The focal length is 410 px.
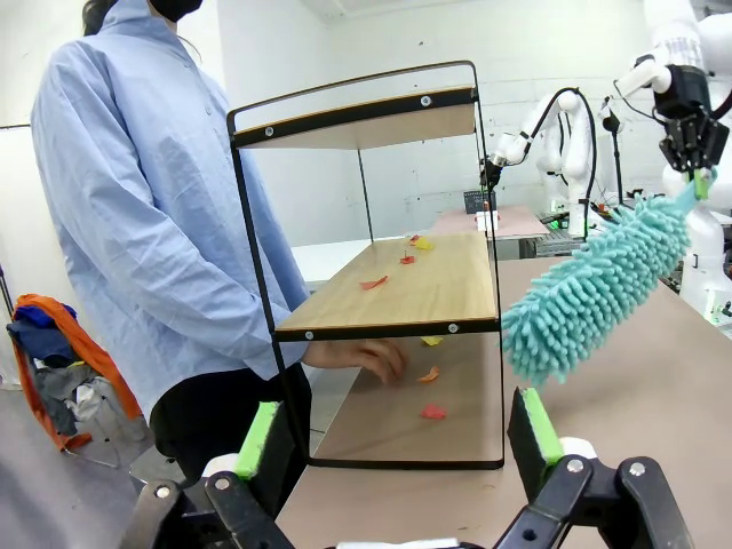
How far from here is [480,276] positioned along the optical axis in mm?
429

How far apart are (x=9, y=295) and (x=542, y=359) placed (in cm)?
303.1

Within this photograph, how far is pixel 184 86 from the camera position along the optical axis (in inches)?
20.64

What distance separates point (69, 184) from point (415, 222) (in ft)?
10.877

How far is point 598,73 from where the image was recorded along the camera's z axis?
2854 mm

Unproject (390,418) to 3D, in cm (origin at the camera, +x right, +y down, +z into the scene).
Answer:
(2.9, 16.6, 48.3)

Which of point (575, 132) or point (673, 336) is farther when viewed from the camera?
point (575, 132)

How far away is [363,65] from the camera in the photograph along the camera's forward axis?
323.9cm

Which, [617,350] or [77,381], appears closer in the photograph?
[617,350]

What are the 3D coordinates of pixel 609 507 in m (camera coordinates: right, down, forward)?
(0.061, 0.057, 0.081)

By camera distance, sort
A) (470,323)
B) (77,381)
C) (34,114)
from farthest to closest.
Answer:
(77,381), (34,114), (470,323)

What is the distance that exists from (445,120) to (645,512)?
34.2 cm

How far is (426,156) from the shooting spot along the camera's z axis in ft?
11.130

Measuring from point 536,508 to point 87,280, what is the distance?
1.756 ft

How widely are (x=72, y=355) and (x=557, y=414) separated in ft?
6.860

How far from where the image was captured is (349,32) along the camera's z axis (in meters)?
3.157

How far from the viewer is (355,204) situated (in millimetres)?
3478

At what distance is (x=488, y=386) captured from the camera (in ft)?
1.686

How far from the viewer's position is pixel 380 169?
137.65 inches

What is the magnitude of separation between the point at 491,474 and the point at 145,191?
1.555 ft

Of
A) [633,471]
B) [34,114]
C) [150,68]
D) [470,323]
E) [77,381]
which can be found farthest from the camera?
[77,381]

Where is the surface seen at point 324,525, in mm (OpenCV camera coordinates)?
(-38, 219, 326)

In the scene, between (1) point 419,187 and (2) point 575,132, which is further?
(1) point 419,187
